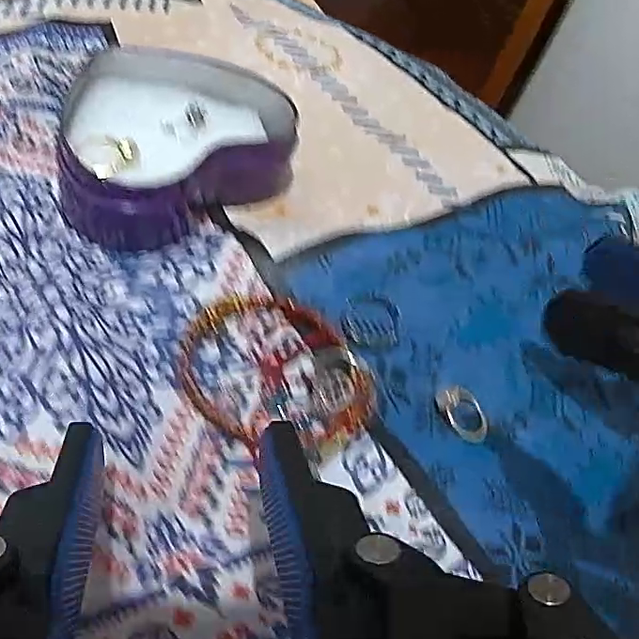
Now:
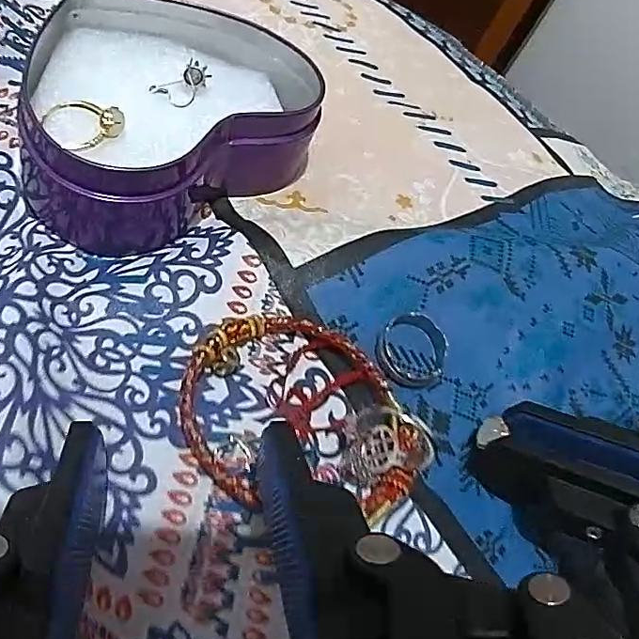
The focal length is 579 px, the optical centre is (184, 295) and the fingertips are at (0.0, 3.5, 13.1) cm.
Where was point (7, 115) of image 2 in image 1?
[47, 149]
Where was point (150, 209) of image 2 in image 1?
[159, 217]
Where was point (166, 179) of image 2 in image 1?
[171, 195]
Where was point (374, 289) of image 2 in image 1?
[341, 276]
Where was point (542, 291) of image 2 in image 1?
[489, 275]
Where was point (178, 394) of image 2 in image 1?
[179, 354]
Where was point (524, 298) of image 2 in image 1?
[473, 281]
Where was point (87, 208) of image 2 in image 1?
[110, 218]
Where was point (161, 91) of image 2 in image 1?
[168, 127]
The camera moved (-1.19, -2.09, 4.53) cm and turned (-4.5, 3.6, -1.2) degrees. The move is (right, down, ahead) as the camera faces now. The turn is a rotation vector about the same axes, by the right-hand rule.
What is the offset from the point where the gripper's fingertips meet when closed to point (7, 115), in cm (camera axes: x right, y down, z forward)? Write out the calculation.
Match in image 1: (47, 149)
Lens distortion: too large to triangulate
Estimated depth ≈ 19.5 cm
Right of the camera ≈ -6.4 cm
Down from the camera ≈ -6.5 cm
Offset = (right, down, depth) − fingertips = (-6.4, -6.5, 19.5) − (0.0, 3.5, 13.1) = (-6.4, -10.0, 6.4) cm
Between the fingers? no
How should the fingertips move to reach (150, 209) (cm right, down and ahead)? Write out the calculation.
Match in image 1: (159, 217)
Lens distortion: small
With the camera's turn undone = (159, 217) rotated by (4.5, -3.6, 1.2) degrees = (124, 169)
Shift in y = 169 − 209 = -40 px
Pixels from centre = 169 − 295 = -126 px
Depth = (focal length × move down − pixels from centre × move ahead) ÷ shift = (579 × (-2.09) − (-126) × 4.53) ÷ (-40) = (-1210.11 − (-570.78)) ÷ (-40) = -639.33 ÷ (-40) = 16.0 cm
Right of the camera = (x − centre x) × depth ÷ focal length = (150 − 184) × 16.0 ÷ 579 = -0.9 cm
Down from the camera = (y − centre y) × depth ÷ focal length = (209 − 295) × 16.0 ÷ 579 = -2.4 cm
Offset = (right, down, depth) − fingertips = (-0.9, -2.4, 16.0) − (0.0, 3.5, 13.1) = (-0.9, -5.9, 2.9) cm
Between the fingers? no
